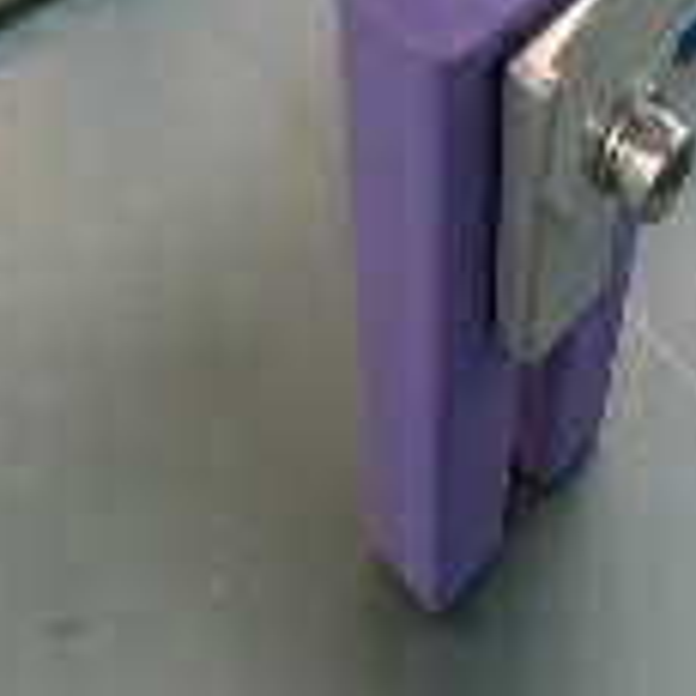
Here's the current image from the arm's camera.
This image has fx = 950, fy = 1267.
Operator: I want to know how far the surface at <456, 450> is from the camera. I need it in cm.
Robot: 16.4
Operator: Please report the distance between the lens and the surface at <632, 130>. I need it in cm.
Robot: 12.1
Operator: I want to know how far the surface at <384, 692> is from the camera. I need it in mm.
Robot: 180
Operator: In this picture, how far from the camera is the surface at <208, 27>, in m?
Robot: 0.286
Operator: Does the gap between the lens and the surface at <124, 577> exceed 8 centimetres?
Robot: yes
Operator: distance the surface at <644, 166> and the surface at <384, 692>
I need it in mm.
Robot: 96
